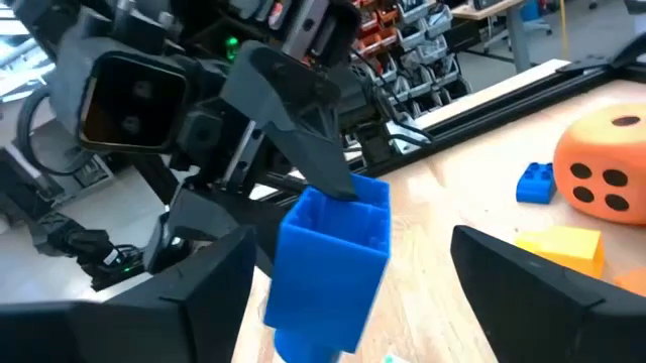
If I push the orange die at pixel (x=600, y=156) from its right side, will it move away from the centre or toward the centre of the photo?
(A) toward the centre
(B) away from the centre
(A)
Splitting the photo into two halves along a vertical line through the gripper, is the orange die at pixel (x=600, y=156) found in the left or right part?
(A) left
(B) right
(B)
